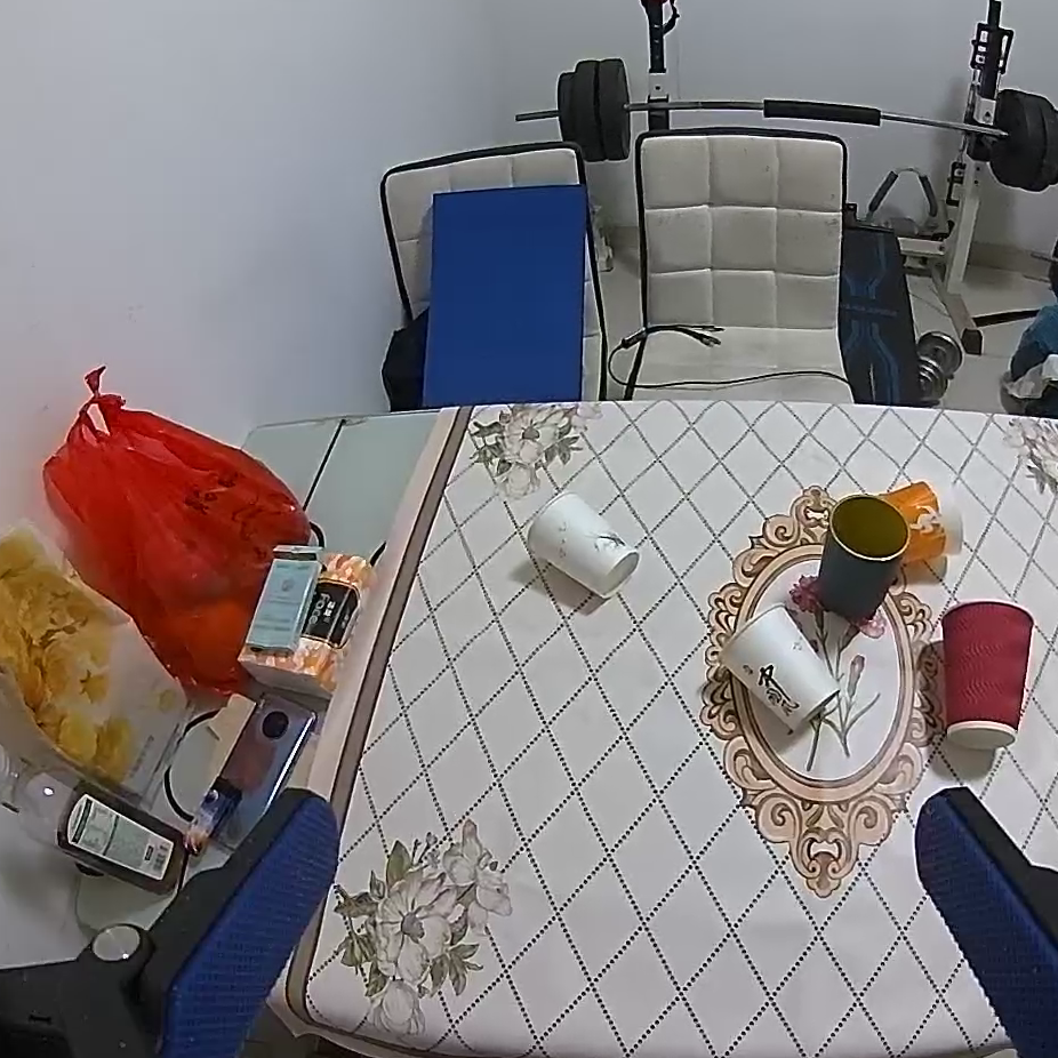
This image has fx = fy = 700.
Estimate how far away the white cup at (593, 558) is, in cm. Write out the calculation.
True size ≈ 10.0 cm
Opposite edges: (540, 512), (622, 584)
Apparent size = √((622 − 540)² + (584 − 512)²) = 109 px
Depth = focal length × true size ÷ apparent size = 700 × 10.0 ÷ 109 = 64.2 cm
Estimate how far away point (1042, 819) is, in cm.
50.1
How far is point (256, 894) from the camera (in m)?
0.09
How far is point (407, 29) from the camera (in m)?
1.08
